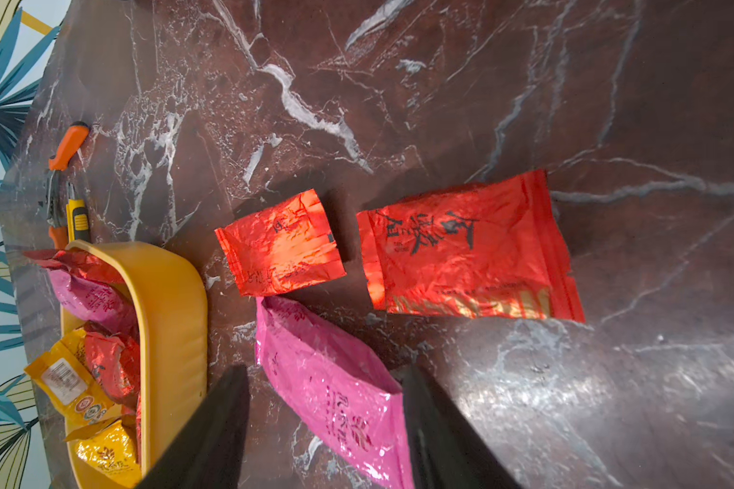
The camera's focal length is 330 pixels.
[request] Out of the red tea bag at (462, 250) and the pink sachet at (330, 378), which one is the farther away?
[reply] The pink sachet.
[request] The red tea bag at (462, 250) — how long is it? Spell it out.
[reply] Nine centimetres.
